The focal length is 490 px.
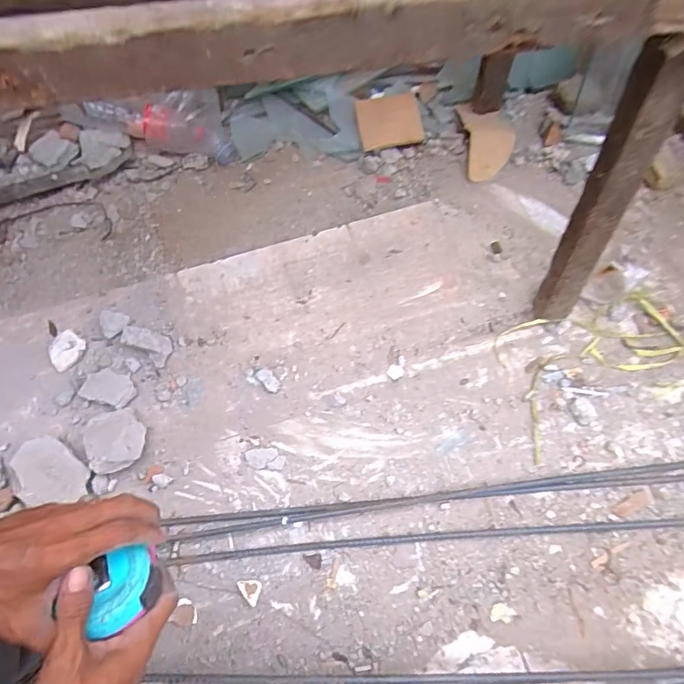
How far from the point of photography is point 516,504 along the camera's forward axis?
2.924ft

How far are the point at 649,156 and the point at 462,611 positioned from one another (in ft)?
2.435

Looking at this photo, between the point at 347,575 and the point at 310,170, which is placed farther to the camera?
the point at 310,170

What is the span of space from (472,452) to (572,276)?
36.9cm

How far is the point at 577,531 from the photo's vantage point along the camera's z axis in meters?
0.864

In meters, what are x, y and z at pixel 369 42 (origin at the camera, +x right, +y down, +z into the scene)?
(0.023, -0.259, 0.426)

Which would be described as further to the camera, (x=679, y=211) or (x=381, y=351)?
(x=679, y=211)

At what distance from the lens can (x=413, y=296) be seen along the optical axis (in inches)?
41.72

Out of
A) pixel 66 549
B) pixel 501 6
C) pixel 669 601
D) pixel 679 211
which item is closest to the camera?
pixel 66 549

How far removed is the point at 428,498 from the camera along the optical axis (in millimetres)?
879

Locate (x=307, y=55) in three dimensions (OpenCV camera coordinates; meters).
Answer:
(-0.030, -0.249, 0.429)

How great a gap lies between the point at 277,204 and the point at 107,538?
37.04 inches

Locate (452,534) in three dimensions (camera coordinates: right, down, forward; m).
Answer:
(0.194, 0.338, 0.870)

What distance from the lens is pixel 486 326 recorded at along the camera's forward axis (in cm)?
102.8

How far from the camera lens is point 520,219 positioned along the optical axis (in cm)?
113.5

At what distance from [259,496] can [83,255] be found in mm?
687

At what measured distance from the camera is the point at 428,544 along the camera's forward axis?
863 mm

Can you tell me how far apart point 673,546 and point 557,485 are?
0.208m

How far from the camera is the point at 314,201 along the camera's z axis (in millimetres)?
1180

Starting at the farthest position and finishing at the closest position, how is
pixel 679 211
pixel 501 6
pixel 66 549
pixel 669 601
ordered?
pixel 679 211
pixel 669 601
pixel 501 6
pixel 66 549

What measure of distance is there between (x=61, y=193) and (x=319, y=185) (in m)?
0.628

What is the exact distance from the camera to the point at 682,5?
45.6cm

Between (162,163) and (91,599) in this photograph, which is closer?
(91,599)
